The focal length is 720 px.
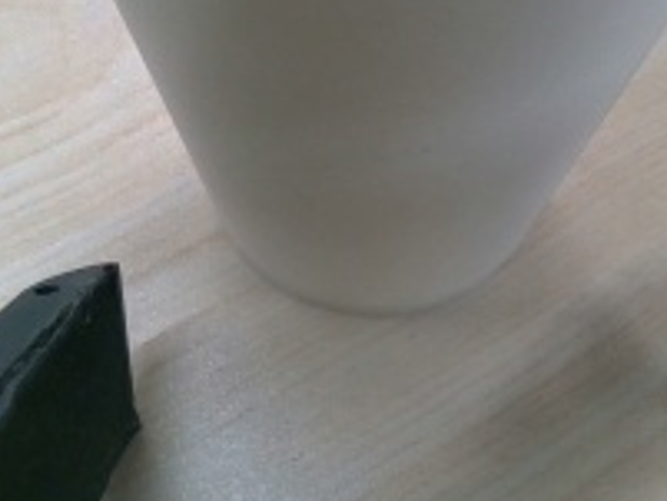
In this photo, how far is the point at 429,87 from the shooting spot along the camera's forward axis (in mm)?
66

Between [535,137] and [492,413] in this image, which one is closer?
[535,137]

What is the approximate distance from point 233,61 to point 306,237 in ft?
0.094

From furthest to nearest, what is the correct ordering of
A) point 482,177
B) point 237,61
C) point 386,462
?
1. point 386,462
2. point 482,177
3. point 237,61

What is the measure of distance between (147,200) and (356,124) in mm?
66

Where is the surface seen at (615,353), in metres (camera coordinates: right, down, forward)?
(0.044, 0.016, 0.112)

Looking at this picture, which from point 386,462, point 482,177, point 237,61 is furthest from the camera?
point 386,462

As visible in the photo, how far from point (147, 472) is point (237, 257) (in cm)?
3.7

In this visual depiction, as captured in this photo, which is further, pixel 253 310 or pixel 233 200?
pixel 253 310

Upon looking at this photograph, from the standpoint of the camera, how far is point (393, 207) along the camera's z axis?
0.083 meters

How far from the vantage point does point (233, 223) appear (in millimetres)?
96

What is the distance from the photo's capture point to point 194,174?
129 millimetres

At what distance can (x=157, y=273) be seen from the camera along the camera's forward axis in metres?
0.119

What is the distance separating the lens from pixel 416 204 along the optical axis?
0.083 m

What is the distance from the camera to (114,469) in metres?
0.093

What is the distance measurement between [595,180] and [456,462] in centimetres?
5.8

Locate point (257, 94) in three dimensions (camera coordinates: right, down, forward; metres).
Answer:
(-0.007, -0.014, 0.063)

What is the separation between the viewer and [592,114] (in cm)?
7.3

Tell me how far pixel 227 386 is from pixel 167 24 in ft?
0.205

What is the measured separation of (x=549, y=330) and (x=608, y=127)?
0.045 metres

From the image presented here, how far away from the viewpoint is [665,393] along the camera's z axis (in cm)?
10.9

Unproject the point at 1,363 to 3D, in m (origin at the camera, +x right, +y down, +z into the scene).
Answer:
(-0.031, 0.010, 0.067)
